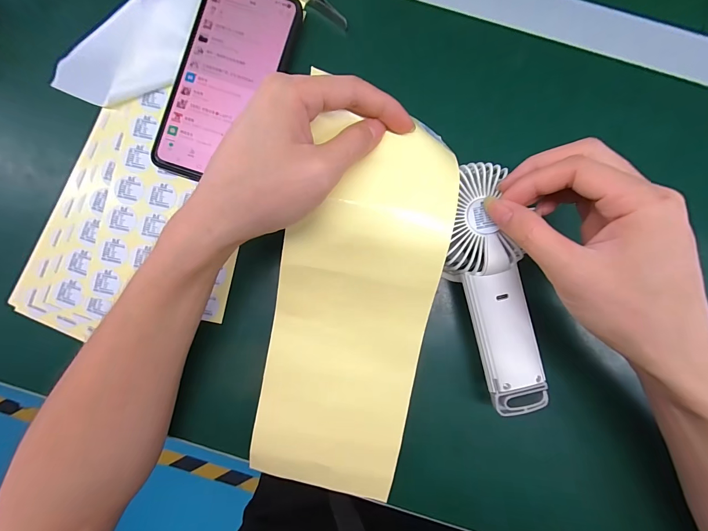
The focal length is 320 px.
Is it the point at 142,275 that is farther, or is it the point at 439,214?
the point at 439,214

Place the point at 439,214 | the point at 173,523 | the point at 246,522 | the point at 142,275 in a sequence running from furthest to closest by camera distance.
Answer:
the point at 173,523 > the point at 246,522 > the point at 439,214 > the point at 142,275

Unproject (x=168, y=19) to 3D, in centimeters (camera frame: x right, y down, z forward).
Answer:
(-14.6, -19.4, 25.7)

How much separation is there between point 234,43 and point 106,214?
0.17 m

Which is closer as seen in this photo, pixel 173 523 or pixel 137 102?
pixel 137 102

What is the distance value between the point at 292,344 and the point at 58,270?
202 mm

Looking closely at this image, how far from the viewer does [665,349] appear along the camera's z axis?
16.0 cm

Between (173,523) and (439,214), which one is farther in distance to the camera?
(173,523)

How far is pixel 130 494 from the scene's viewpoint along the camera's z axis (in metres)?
0.23

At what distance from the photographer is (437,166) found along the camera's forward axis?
221mm

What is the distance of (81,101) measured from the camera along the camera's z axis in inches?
10.49

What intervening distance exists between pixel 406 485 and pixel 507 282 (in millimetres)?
170

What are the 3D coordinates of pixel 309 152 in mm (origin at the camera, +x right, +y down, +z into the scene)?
(-24, -61, 175)

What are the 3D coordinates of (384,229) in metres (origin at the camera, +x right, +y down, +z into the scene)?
(0.020, -0.024, 0.218)

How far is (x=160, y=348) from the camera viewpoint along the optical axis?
0.20 meters

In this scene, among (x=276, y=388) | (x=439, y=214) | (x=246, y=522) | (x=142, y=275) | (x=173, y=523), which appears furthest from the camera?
(x=173, y=523)

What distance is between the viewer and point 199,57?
9.94 inches

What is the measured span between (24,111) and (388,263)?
325 mm

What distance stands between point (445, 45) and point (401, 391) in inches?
10.99

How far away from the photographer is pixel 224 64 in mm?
252

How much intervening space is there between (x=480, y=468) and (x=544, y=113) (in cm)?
29.0

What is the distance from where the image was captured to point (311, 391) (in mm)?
244

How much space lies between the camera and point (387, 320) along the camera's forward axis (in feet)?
0.76
